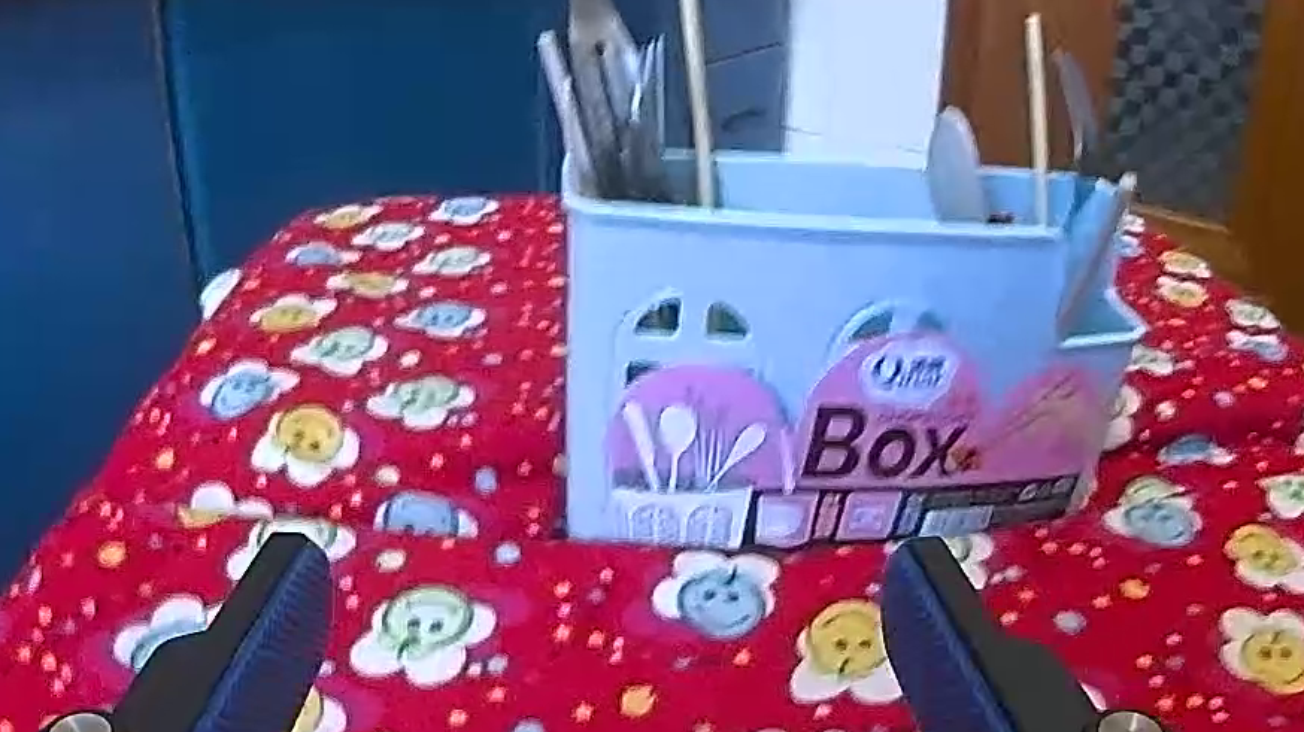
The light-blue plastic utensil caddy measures 126 mm across.
